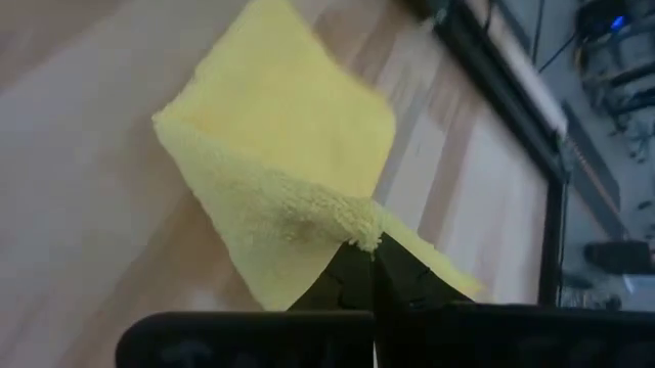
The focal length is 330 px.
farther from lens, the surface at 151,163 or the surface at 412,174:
the surface at 412,174
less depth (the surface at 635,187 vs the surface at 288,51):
the surface at 288,51
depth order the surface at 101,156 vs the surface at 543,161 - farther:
the surface at 543,161
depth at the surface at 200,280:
7.0 inches
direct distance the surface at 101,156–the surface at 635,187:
220.4 inches
